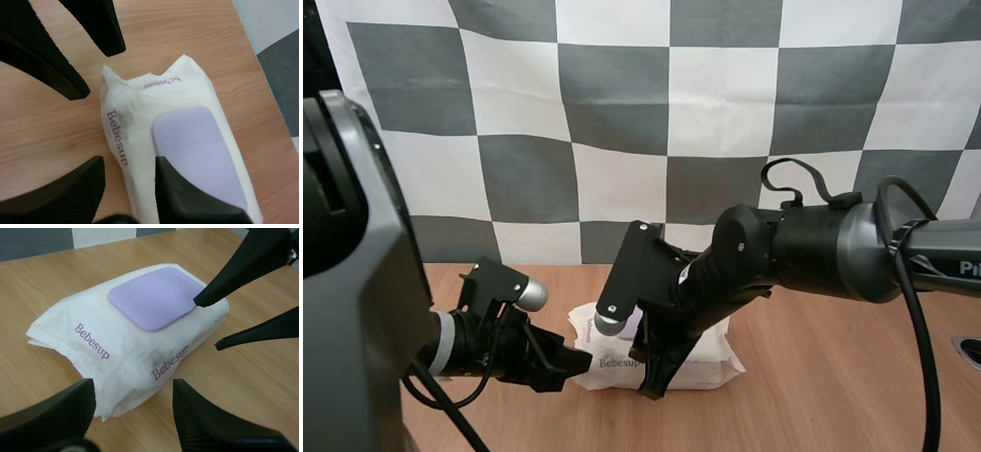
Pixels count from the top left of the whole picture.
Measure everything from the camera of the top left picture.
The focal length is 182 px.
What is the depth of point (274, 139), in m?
0.29
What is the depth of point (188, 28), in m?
0.29
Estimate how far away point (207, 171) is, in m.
0.16
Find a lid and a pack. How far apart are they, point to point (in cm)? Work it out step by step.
Lid: pixel (198, 149), depth ~ 16.4 cm
Pack: pixel (135, 116), depth ~ 16.1 cm
Offset in the image plane ~ 6.4 cm
Depth offset = 16.4 - 16.1 = 0.3 cm
Straight-line distance = sqrt(offset in the image plane**2 + depth offset**2) = sqrt(6.4**2 + 0.3**2) = 6.4 cm
